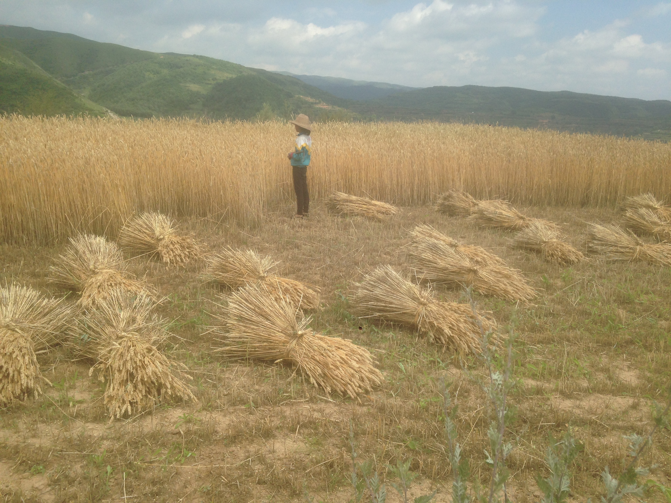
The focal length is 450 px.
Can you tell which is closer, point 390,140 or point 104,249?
point 104,249

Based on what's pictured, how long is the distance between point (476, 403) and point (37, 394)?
2585 mm

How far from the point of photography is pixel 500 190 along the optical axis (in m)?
8.70

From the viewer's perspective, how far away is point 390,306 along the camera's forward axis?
364cm

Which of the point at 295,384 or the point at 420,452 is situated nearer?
the point at 420,452

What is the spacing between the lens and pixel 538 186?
8.72 meters

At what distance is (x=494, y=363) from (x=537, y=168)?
24.2ft

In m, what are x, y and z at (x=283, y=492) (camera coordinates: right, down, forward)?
(-0.23, 1.08, 2.03)

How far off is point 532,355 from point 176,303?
302 centimetres

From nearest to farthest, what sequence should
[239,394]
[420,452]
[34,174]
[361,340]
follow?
[420,452], [239,394], [361,340], [34,174]

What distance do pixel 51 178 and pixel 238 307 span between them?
3.67 metres

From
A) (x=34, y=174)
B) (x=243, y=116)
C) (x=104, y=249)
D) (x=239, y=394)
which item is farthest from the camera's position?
(x=243, y=116)

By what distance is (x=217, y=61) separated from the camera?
49.9 m

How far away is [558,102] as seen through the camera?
32281 mm

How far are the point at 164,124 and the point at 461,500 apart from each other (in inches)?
462

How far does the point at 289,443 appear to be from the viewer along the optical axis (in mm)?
2354

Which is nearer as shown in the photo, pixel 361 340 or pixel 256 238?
pixel 361 340

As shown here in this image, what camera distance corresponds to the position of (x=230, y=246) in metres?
5.45

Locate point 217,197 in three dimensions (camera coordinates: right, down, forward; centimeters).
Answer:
(-173, -79, 659)

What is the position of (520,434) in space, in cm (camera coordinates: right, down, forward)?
(99, 99, 242)

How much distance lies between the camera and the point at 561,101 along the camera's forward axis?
106ft

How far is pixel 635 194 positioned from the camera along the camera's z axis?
843 cm

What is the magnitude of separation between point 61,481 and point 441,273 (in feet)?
11.8
